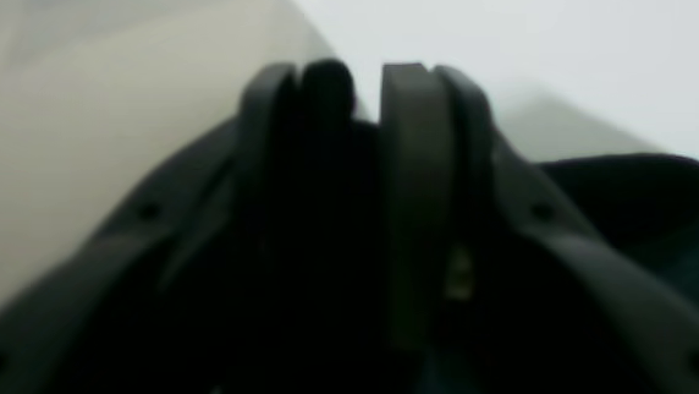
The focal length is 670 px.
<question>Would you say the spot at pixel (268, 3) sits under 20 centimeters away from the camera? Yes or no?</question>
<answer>Yes.</answer>
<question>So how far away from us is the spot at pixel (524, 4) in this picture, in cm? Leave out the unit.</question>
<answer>13.1</answer>
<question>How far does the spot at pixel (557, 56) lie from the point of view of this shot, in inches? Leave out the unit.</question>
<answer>5.2</answer>
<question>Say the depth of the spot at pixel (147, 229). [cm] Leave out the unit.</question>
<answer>8.4</answer>
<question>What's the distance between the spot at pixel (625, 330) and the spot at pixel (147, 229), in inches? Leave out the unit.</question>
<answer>2.2</answer>
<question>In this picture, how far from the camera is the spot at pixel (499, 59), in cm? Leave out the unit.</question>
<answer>12.9</answer>
